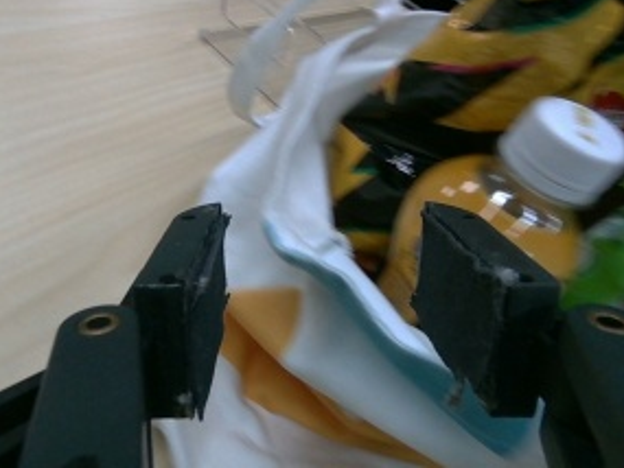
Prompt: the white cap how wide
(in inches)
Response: About 1.2 inches.

